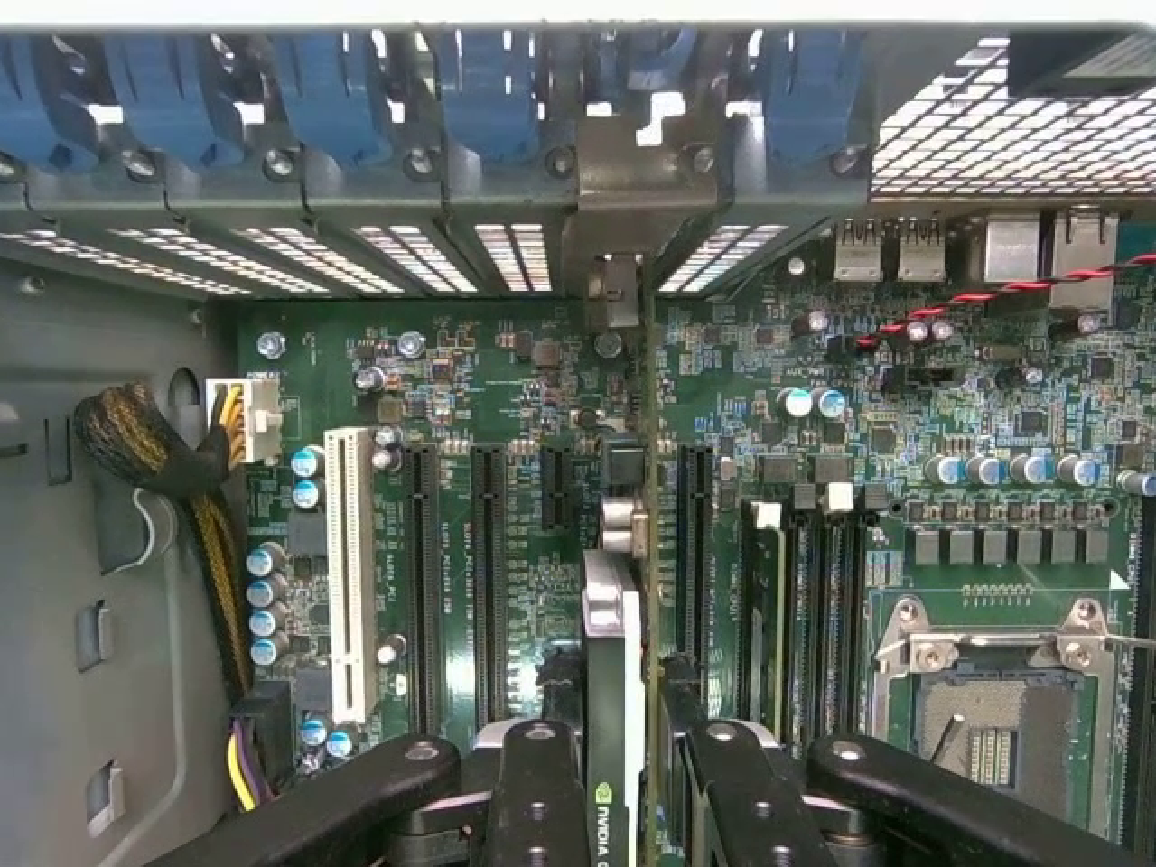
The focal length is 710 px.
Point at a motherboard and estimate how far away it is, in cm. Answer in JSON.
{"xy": [896, 555], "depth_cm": 21.9}
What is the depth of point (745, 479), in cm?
21.7
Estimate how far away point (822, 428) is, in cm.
21.6
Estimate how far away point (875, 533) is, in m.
0.218
